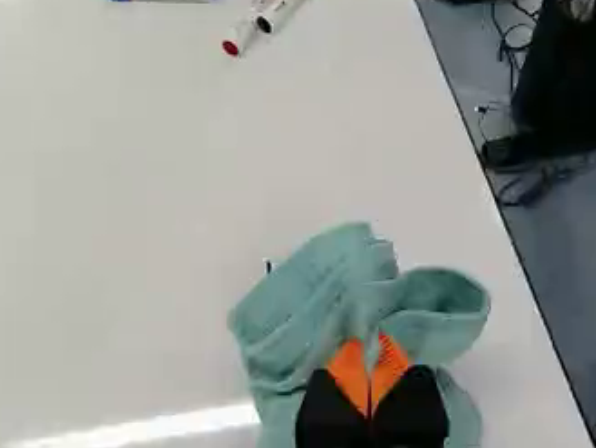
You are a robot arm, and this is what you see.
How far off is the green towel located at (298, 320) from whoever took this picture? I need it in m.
0.194 metres

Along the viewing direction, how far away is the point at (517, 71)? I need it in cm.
148.1 centimetres

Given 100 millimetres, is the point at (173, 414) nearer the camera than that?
no

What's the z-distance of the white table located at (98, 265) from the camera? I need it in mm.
357 millimetres

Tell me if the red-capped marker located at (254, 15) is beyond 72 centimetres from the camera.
no

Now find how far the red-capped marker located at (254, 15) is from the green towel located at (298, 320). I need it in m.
0.380 metres

